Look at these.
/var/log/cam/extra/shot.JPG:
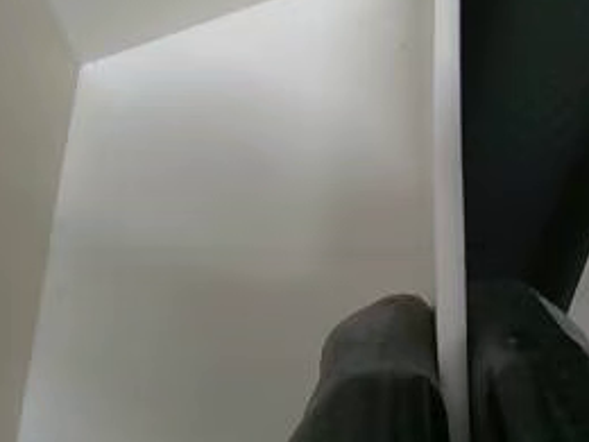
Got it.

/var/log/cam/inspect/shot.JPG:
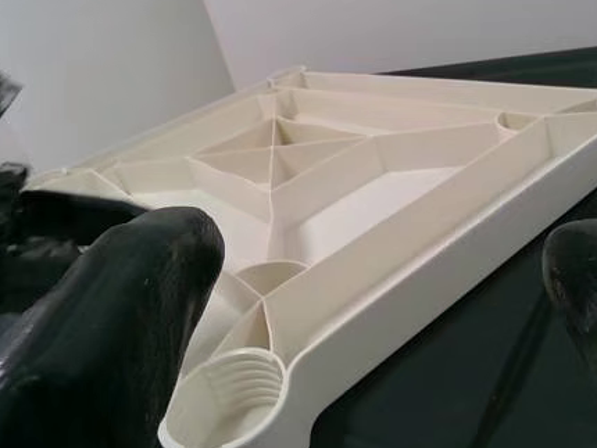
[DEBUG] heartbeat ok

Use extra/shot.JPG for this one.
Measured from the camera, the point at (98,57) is 18.3 centimetres away.
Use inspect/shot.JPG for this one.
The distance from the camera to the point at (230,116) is 57.5 centimetres.
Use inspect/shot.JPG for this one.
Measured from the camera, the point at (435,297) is 23.0 centimetres away.
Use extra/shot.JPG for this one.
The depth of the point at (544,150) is 16.6 centimetres.
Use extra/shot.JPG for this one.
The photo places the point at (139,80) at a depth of 18.0 centimetres.
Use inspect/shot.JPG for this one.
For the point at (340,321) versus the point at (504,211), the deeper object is the point at (504,211).
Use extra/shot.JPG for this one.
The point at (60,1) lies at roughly 17.2 centimetres from the camera.
